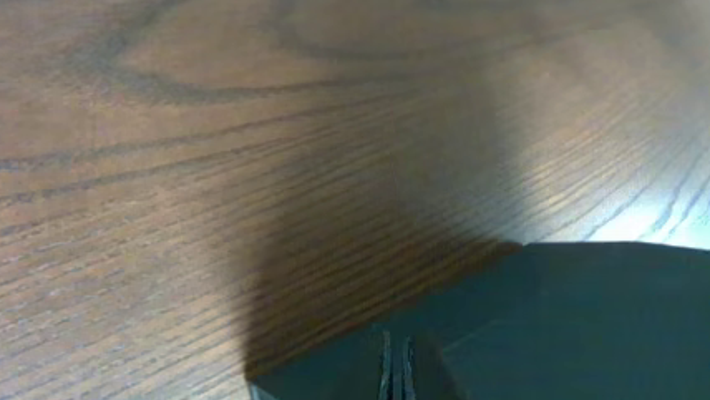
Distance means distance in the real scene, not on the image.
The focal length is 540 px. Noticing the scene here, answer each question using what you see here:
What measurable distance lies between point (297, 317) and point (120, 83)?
14.0 cm

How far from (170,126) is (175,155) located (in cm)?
1.3

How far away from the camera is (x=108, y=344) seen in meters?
0.241

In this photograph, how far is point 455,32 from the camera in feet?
1.129

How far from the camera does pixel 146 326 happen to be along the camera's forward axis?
249 mm

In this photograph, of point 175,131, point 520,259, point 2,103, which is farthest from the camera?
point 520,259

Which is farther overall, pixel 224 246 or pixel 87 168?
pixel 224 246

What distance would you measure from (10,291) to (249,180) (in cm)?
10.8

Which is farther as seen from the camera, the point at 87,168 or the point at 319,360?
the point at 319,360

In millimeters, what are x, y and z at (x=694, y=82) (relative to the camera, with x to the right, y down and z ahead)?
(325, -112, 484)

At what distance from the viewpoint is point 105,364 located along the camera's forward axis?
240 mm

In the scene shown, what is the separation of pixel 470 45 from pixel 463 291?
0.528 ft

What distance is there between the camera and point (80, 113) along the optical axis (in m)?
0.240

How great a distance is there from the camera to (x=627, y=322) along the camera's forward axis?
21.4 cm

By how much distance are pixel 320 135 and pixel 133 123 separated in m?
0.093

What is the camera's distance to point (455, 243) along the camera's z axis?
33.4 cm

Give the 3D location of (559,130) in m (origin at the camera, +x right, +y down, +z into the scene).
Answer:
(0.152, -0.052, 0.387)

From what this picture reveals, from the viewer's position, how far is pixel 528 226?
0.365m

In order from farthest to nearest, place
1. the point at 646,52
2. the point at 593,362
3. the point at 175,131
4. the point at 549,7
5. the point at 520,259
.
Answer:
the point at 646,52 > the point at 549,7 > the point at 520,259 > the point at 175,131 > the point at 593,362

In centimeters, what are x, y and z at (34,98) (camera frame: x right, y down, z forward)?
(-13.3, -4.3, 23.2)

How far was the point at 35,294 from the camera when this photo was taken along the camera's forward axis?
0.229 meters

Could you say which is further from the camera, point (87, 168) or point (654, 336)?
point (87, 168)

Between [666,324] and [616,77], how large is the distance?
284 mm
